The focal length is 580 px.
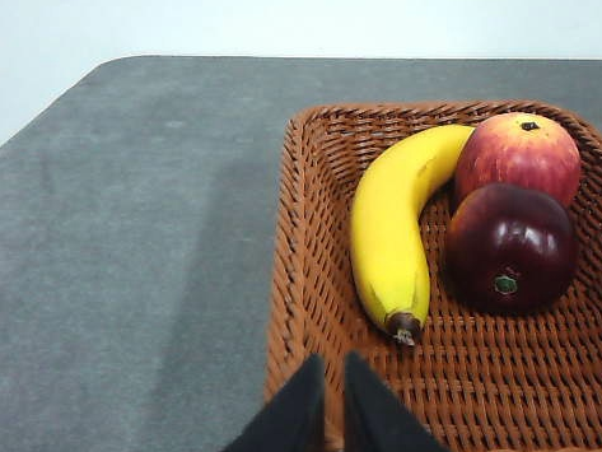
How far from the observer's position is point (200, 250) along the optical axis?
372 millimetres

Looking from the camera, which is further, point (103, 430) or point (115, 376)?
point (115, 376)

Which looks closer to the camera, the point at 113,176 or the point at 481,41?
the point at 113,176

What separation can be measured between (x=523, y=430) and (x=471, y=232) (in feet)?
0.310

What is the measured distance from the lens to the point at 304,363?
4.54 inches

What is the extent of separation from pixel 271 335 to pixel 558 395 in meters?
0.135

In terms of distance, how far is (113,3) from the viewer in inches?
27.22

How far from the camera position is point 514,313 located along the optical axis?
0.289 m

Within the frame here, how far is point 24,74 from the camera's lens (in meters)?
0.735

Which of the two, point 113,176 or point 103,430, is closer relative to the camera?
point 103,430

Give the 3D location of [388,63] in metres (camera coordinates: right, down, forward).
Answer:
(0.107, -0.198, 0.699)

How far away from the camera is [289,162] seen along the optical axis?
0.334 m

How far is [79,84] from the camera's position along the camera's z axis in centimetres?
65.2

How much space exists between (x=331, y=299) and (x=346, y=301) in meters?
0.026

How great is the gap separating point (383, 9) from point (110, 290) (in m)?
0.497

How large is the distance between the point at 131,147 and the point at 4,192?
0.350 feet

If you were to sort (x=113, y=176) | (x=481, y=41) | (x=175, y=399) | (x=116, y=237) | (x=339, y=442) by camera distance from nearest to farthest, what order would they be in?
(x=339, y=442), (x=175, y=399), (x=116, y=237), (x=113, y=176), (x=481, y=41)

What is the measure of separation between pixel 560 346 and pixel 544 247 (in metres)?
0.053

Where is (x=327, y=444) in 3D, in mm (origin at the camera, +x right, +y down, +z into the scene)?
(9, 72, 188)

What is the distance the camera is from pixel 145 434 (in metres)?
0.254

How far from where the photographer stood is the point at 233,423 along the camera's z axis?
10.11 inches

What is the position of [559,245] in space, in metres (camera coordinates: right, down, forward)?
(0.123, 0.009, 0.269)

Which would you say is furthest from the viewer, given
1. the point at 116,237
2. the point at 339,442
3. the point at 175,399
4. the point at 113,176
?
the point at 113,176
